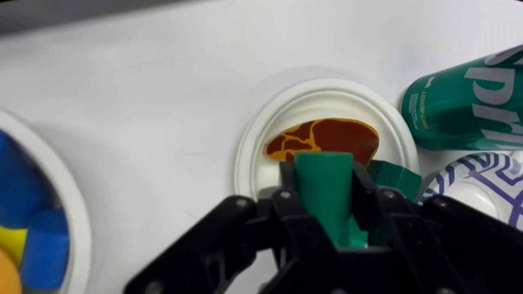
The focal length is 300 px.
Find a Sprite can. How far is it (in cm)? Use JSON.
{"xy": [462, 102], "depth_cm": 19.9}
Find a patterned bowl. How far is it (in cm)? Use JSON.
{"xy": [495, 179], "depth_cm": 25.9}
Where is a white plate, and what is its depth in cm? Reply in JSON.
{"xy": [243, 151], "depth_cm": 21.7}
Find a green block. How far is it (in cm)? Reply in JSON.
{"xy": [324, 196], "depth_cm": 14.8}
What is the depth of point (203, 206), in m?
0.22
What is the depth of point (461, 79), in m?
0.20
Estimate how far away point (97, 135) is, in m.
0.20
